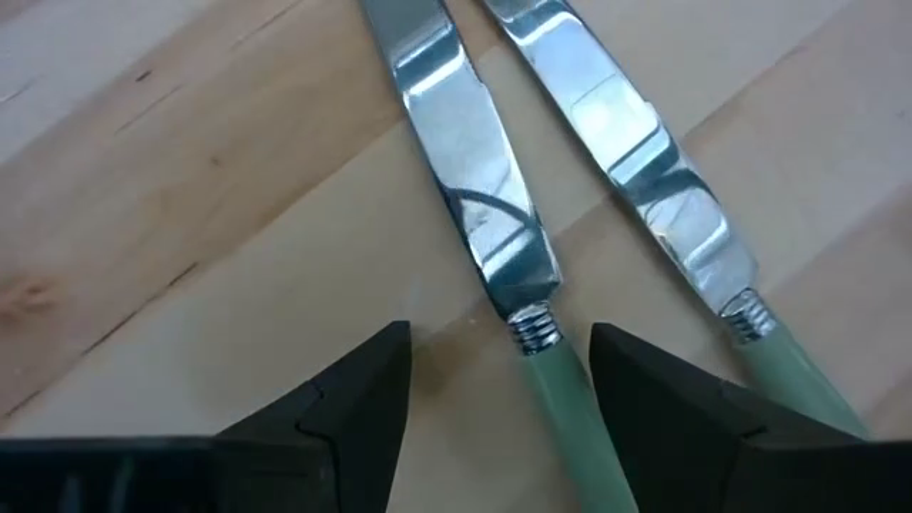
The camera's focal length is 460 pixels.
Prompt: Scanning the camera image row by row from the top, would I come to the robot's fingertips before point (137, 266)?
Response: no

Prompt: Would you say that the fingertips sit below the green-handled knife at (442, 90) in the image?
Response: yes

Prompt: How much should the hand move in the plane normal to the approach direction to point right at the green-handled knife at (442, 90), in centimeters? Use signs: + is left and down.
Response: [1.4, -5.6]

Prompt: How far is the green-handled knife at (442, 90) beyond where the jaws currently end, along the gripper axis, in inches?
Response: 0.3

